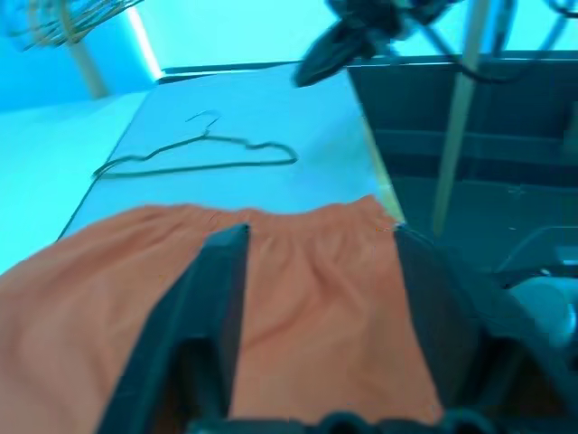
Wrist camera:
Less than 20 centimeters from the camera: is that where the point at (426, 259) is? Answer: Yep.
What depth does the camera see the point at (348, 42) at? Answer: About 33.2 centimeters.
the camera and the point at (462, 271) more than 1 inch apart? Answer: Yep.
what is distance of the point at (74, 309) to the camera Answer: About 30.6 centimeters.
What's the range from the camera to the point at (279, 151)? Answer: About 48.1 centimeters.
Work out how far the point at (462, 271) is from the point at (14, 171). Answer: About 67.4 centimeters.
